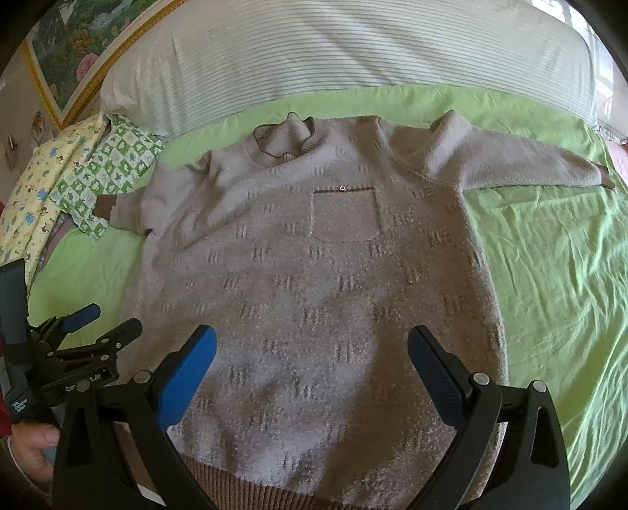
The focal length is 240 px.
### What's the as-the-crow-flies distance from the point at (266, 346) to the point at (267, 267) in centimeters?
8

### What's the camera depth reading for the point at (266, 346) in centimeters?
20

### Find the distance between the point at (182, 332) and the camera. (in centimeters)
22

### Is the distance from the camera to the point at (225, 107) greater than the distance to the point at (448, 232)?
Yes

